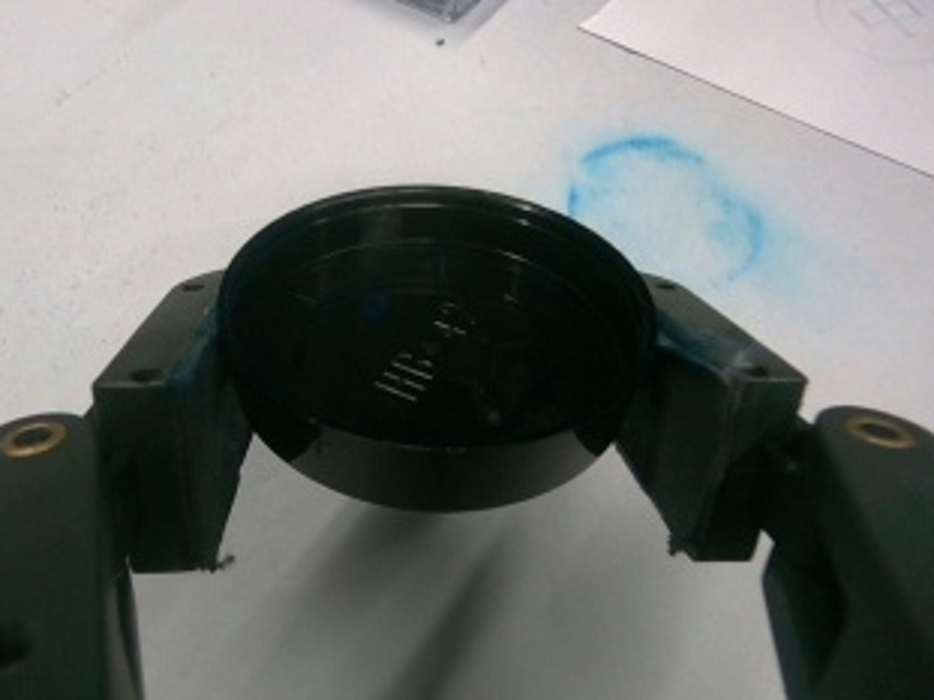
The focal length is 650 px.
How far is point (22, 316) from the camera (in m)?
0.153
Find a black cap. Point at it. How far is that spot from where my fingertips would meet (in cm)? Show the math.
Where the fingertips would meet: at (419, 332), depth ≈ 10.8 cm
Black cap: at (433, 346), depth ≈ 9.4 cm
Forward = object depth − fingertip depth = 9.4 − 10.8 = -1.4 cm
Right of the fingertips ≈ 0.1 cm
Down from the fingertips ≈ 0.3 cm
Straight-line distance = √(forward² + right² + down²) = √((-1.4)² + 0.1² + 0.3²) = 1.4 cm
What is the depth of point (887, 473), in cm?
6.4
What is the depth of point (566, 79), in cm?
18.2
